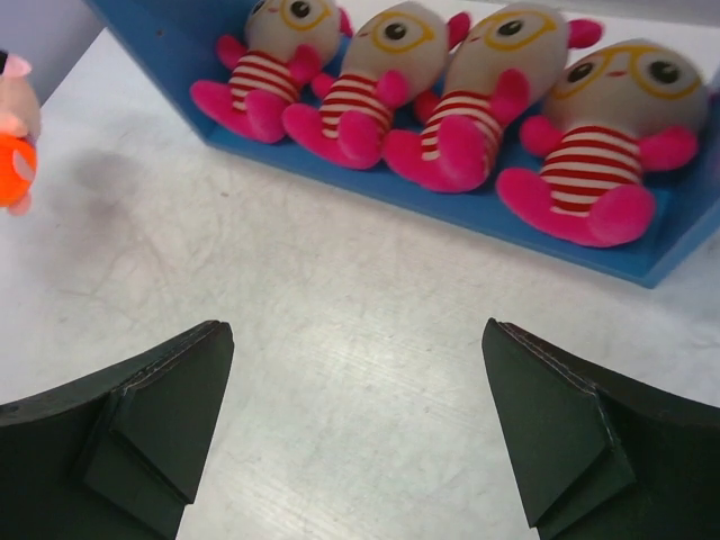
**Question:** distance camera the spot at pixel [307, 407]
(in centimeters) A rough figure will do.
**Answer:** 40 cm.

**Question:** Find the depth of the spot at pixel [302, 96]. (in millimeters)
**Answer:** 491 mm.

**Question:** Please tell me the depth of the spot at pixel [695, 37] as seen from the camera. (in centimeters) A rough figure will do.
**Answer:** 45 cm.

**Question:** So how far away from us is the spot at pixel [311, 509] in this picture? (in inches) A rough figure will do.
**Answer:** 14 in.

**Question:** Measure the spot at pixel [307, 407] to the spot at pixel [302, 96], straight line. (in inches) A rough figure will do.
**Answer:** 13 in.

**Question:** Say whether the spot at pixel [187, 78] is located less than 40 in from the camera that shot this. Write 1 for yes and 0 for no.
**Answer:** 1

